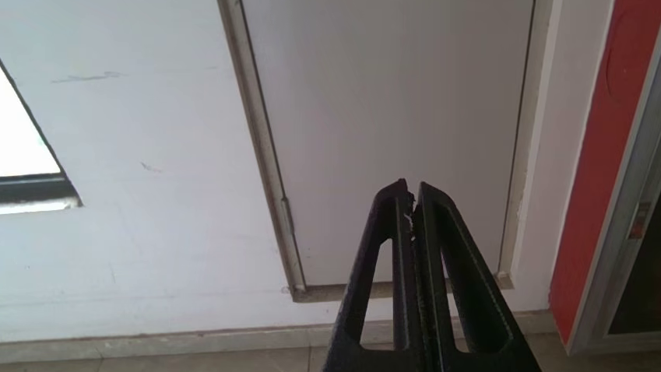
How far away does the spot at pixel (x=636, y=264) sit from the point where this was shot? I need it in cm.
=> 95.3 centimetres
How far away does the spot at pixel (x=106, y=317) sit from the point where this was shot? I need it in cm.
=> 144.0 centimetres
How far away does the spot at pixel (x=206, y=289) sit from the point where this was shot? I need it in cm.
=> 134.6 centimetres
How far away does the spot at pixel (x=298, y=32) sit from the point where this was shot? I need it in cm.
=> 94.5 centimetres
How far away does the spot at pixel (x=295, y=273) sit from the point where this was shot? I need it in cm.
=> 132.7 centimetres
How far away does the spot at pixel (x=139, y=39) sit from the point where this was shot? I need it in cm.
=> 95.0 centimetres
